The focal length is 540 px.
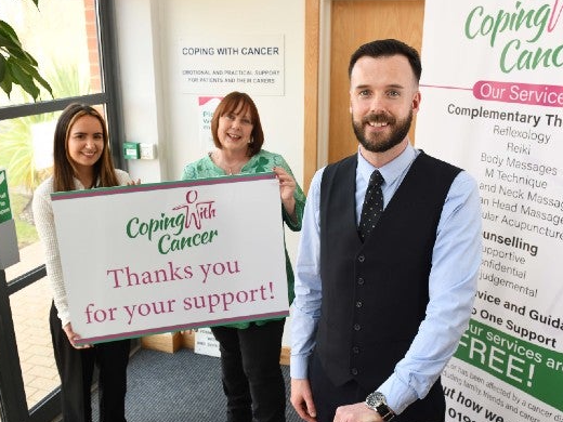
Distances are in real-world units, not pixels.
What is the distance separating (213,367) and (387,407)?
2242 millimetres

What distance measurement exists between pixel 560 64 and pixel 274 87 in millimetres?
1571

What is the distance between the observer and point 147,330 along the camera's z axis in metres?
2.01

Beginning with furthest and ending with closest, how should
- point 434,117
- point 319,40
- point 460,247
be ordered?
point 319,40, point 434,117, point 460,247

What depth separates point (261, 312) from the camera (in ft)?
6.79

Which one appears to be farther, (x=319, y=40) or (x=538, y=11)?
(x=319, y=40)

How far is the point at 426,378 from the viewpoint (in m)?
1.32

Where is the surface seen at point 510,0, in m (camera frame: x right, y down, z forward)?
(0.78, -0.72, 1.85)

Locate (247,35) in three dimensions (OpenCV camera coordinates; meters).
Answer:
(-0.19, -0.97, 2.99)

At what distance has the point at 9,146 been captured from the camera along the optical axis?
2533 mm

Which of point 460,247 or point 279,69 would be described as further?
point 279,69

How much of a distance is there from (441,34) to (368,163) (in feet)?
2.78

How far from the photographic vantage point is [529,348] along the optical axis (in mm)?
1935

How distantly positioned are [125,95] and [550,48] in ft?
7.63

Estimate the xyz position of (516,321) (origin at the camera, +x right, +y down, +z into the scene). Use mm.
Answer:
(857, 404, 1963)

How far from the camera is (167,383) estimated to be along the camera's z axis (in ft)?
10.4

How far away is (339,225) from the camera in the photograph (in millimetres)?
1515

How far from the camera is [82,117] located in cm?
210

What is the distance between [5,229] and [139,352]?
146 centimetres

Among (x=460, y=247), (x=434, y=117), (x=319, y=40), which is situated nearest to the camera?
(x=460, y=247)

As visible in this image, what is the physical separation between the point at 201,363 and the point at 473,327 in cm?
188

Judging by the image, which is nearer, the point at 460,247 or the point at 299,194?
the point at 460,247

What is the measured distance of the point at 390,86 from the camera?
1.39 metres
